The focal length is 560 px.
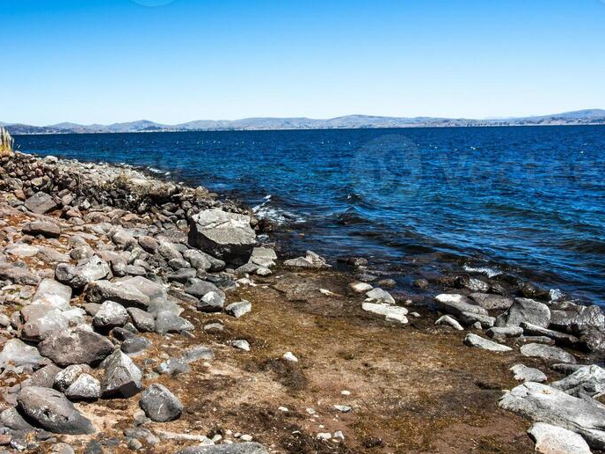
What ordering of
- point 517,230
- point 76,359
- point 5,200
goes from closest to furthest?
point 76,359, point 5,200, point 517,230

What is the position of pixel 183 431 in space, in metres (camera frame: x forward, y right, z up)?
(6.76, -1.48, -2.46)

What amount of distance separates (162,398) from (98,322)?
2.26m

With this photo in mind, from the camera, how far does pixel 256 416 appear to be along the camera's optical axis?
24.7 ft

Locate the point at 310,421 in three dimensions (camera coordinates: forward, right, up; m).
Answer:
(7.74, 0.04, -2.57)

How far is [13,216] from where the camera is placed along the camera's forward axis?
14.1m

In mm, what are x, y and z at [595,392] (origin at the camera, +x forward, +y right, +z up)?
(9996, 4521, -2606)

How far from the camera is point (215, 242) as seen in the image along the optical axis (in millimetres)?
16100

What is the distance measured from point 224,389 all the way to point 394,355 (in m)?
3.74

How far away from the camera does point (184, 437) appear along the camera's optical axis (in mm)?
6615

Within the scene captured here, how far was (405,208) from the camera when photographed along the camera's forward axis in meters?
29.4

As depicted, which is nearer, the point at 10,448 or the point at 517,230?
the point at 10,448

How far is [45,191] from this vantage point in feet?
64.3

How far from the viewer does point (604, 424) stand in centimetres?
864

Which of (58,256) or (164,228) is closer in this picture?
(58,256)

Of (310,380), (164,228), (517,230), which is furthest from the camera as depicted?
(517,230)

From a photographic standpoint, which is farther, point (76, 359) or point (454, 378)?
point (454, 378)

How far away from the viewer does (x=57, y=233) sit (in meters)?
13.2

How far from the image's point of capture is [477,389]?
31.5 feet

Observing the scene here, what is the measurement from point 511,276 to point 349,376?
9.35m

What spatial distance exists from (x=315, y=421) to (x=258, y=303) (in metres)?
5.44

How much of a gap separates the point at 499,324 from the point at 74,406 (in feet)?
30.6

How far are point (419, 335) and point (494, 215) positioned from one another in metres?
17.4
